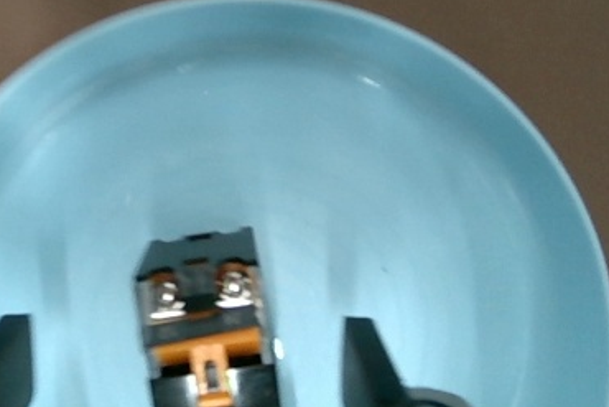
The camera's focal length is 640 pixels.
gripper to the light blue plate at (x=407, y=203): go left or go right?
right
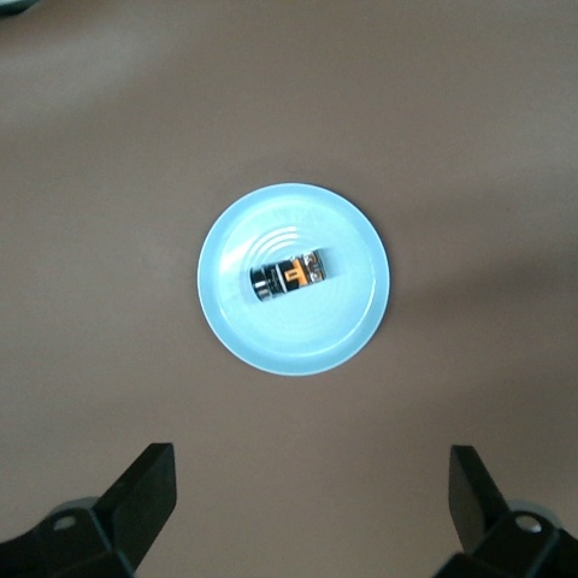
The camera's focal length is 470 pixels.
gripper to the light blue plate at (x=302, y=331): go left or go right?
left
